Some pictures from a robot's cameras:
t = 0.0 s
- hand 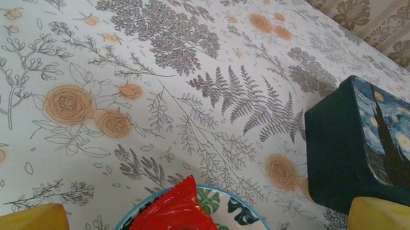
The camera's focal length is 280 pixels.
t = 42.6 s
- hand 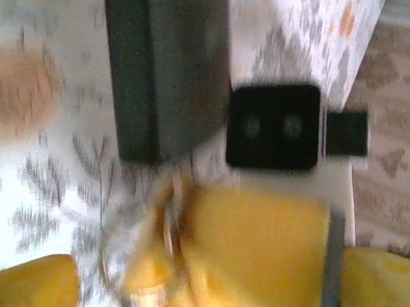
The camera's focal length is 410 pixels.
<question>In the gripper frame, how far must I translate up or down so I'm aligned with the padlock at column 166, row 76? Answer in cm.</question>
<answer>up 5.1cm</answer>
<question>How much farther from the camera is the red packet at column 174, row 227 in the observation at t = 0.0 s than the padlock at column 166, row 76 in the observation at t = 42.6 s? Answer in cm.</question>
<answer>11.6cm</answer>
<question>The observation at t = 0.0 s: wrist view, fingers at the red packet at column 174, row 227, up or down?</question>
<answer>down</answer>
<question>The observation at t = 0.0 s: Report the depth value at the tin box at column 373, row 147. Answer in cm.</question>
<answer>approx. 25.4cm</answer>
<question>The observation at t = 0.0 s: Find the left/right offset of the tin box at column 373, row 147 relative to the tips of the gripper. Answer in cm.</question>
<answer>right 15.3cm</answer>
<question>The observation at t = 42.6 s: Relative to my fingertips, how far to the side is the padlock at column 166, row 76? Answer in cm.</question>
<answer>left 0.7cm</answer>
